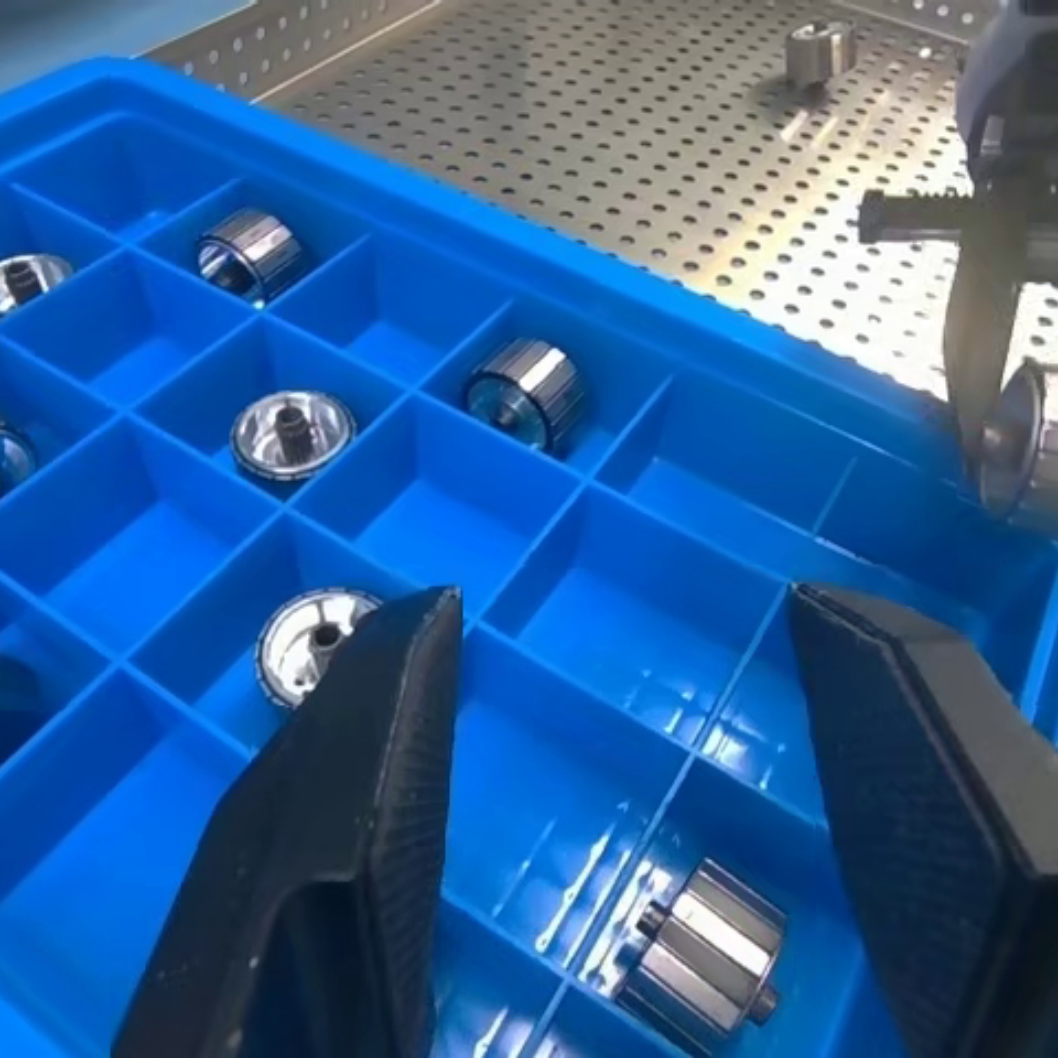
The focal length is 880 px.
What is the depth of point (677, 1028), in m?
0.17
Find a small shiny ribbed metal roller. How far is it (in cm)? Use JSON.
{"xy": [525, 391], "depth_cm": 25.4}
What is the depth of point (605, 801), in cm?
20.9
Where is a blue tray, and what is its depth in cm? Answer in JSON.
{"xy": [633, 748], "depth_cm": 19.8}
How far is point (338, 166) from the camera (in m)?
0.28
